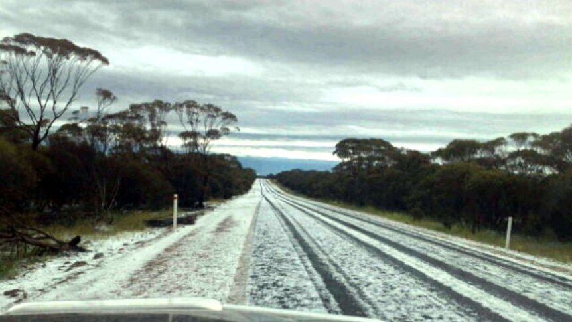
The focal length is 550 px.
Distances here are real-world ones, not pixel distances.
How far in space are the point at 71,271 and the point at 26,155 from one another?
22878mm

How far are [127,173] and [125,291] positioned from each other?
31942 mm

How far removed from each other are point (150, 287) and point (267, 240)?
7.40 meters

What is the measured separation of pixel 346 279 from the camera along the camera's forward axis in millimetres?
9086

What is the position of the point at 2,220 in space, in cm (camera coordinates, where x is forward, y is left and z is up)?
(1295, 673, -140)

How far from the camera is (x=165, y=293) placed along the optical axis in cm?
776

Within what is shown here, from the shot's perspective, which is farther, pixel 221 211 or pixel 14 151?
pixel 221 211

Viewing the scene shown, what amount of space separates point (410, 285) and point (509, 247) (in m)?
11.1

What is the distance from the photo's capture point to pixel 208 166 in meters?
55.5

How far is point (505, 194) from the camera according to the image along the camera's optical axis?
35.6 metres

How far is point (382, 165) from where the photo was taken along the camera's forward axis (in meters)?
72.6

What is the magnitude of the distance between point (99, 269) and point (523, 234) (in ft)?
99.9

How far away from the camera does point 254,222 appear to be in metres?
23.5

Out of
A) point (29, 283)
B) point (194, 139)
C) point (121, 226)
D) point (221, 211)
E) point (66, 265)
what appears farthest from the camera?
point (194, 139)

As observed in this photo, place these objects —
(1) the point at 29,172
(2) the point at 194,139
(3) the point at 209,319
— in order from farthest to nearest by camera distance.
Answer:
(2) the point at 194,139
(1) the point at 29,172
(3) the point at 209,319

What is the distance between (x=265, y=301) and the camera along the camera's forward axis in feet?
23.4

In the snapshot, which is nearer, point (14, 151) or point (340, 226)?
point (340, 226)

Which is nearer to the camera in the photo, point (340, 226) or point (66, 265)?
point (66, 265)

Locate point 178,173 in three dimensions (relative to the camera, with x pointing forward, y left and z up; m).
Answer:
(51.81, 10.23, -1.20)

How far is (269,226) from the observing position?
832 inches

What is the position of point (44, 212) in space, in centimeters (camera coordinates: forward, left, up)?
(3222, 1426, -301)

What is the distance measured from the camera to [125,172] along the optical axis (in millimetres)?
38312

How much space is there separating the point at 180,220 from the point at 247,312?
942 inches
